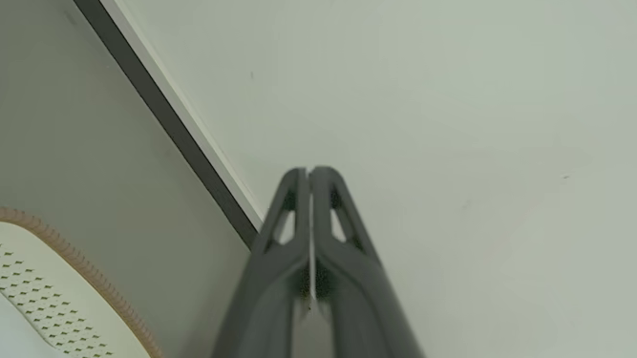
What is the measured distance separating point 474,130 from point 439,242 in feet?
0.848

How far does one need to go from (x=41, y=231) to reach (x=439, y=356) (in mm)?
985

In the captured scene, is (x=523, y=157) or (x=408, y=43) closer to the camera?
(x=408, y=43)

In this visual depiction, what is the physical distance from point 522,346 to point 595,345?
145 millimetres

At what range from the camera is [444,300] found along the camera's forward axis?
1.004 meters

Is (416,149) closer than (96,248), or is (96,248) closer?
(96,248)

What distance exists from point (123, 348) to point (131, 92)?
16.67 inches

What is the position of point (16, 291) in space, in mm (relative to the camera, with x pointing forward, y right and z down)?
(450, -295, 111)

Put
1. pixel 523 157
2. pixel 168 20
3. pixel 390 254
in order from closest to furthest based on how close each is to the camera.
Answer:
pixel 168 20 < pixel 523 157 < pixel 390 254

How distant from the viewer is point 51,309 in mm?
464

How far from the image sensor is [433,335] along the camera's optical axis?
3.576 ft

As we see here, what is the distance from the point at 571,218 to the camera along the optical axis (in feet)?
2.678

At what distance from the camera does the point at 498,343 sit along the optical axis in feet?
3.519

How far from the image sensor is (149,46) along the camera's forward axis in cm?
70.1

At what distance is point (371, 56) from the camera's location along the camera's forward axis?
0.670 m

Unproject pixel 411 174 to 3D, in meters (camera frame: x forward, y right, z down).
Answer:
(0.800, 0.157, -0.009)

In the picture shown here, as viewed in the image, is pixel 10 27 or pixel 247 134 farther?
pixel 247 134

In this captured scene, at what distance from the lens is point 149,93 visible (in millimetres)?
757

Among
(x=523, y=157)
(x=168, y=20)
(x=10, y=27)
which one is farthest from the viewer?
(x=523, y=157)

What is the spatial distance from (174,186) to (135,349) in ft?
1.173

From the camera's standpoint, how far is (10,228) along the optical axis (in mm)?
381

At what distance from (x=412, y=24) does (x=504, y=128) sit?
0.733ft

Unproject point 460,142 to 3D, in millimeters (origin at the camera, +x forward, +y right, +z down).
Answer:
(748, 226, -59)
